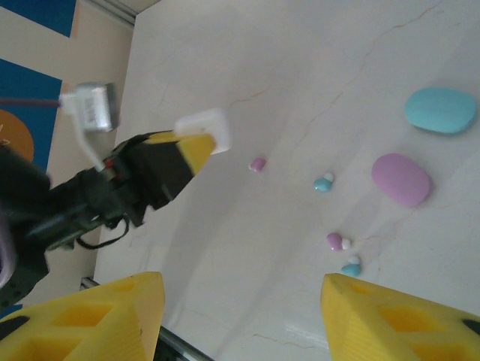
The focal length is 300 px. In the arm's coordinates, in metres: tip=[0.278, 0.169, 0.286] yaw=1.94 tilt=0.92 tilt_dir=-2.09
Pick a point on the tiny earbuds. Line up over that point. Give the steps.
Tiny earbuds: at (322, 182)
Where the gripper would land: (411, 255)
Error right in the picture ≈ -0.088 m
Error up in the picture ≈ 0.083 m
Picture right, in the arm's axes = (cos(yaw), sin(yaw)) = (cos(1.94), sin(1.94)) = (-0.361, 0.933)
Picture up, in the arm's axes = (-sin(yaw), cos(yaw)) = (-0.933, -0.361)
Move = error right · picture right + error up · picture up = -0.088 · (-0.361, 0.933) + 0.083 · (-0.933, -0.361) = (-0.046, -0.112) m
New position = tip + move = (0.278, 0.169) + (-0.046, -0.112) = (0.232, 0.057) m
Length of the move = √((-0.046)² + (-0.112)²) = 0.121 m
Lined up to begin with (within 0.02 m)? 0.121 ≥ 0.02, so no
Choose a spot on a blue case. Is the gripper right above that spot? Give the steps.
Blue case: at (440, 111)
Where the gripper would land: (411, 255)
Error right in the picture ≈ 0.042 m
Error up in the picture ≈ 0.136 m
Picture right, in the arm's axes = (cos(yaw), sin(yaw)) = (cos(1.94), sin(1.94)) = (-0.361, 0.933)
Picture up, in the arm's axes = (-sin(yaw), cos(yaw)) = (-0.933, -0.361)
Move = error right · picture right + error up · picture up = 0.042 · (-0.361, 0.933) + 0.136 · (-0.933, -0.361) = (-0.142, -0.010) m
New position = tip + move = (0.278, 0.169) + (-0.142, -0.010) = (0.136, 0.159) m
Length of the move = √((-0.142)² + (-0.010)²) = 0.142 m
Lined up (within 0.02 m)? 0.142 ≥ 0.02, so no
